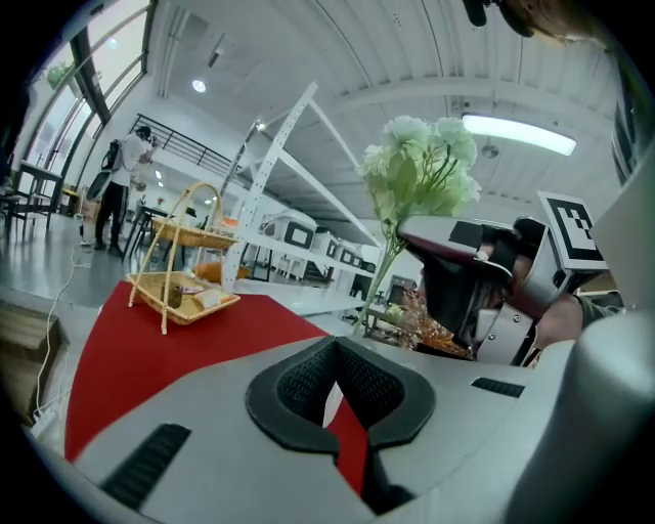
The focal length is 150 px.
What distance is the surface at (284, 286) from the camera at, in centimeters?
Roughly 151.8cm.

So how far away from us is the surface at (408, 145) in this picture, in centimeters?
Roughly 13.1cm.

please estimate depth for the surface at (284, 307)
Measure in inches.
Roughly 24.3in.

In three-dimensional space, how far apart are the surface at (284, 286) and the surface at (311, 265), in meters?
Roughly 2.827m.

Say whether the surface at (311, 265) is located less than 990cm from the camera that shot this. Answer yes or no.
Yes.

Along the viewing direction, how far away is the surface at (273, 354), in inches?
Roughly 3.1in.

